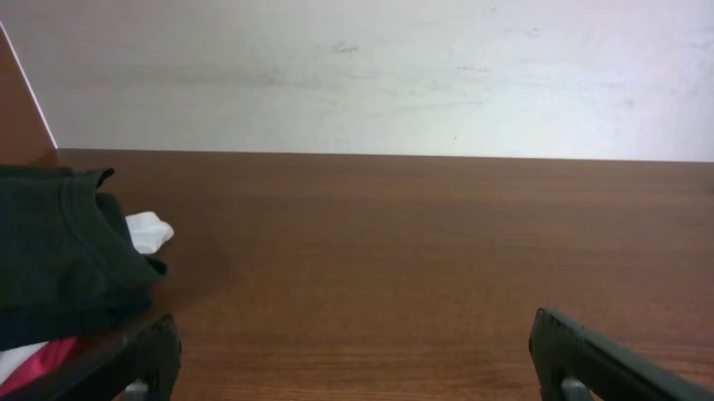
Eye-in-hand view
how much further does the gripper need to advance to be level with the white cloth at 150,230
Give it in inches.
10.0in

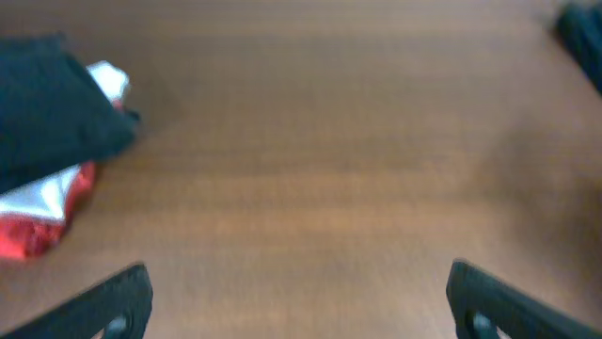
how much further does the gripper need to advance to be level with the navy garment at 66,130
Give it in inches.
9.3in

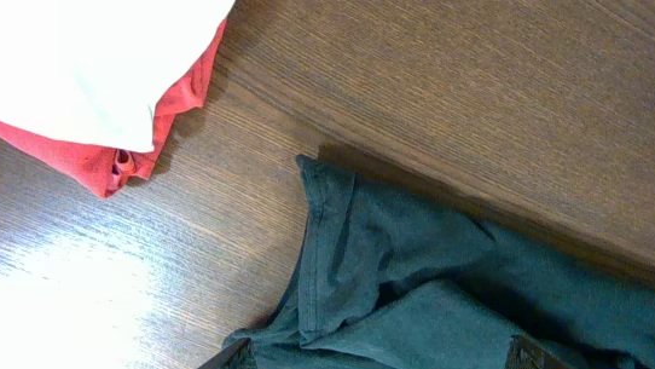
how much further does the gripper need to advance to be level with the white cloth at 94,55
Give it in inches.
7.2in

